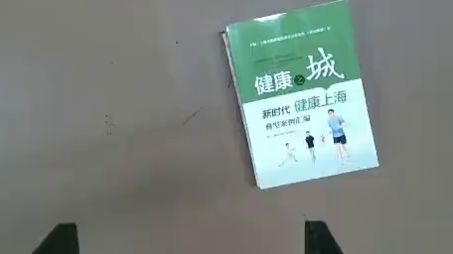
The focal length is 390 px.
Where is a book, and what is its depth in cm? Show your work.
Position in the image: (292, 60)
Edge pixels: (284, 13), (317, 178)
Size in pixels = sqrt((317 - 284)^2 + (178 - 13)^2) = 168 px
Physical size ≈ 23.9 cm
Distance from the camera = focal length * physical size / size in pixels = 390 * 23.9 / 168 = 55.5 cm
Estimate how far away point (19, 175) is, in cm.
59.3
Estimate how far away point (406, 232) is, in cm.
59.5
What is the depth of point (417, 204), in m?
0.593
